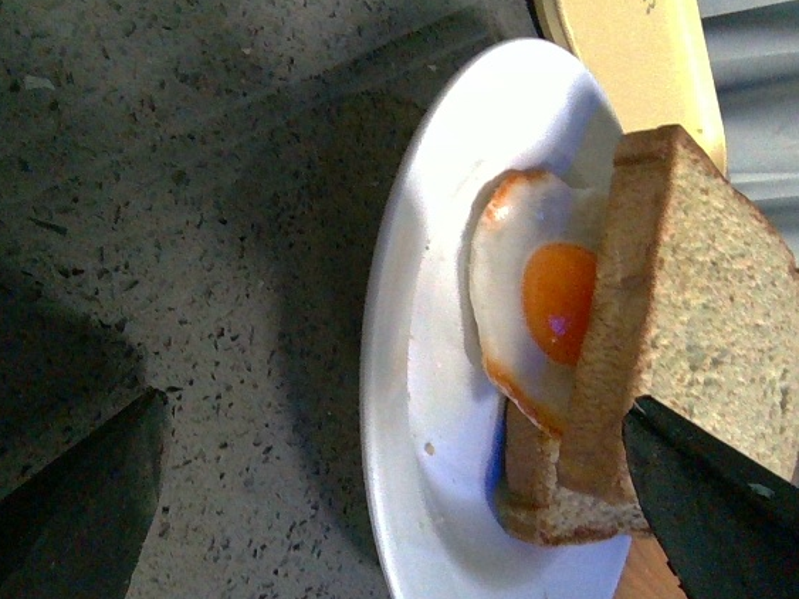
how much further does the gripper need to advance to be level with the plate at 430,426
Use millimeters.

Around 52 millimeters

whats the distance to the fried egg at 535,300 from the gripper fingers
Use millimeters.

Around 101 millimeters

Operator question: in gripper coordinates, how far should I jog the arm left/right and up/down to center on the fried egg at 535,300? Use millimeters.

Right 54 millimeters; down 25 millimeters

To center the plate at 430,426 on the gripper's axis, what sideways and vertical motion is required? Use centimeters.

Right 1.8 centimeters; down 5.3 centimeters

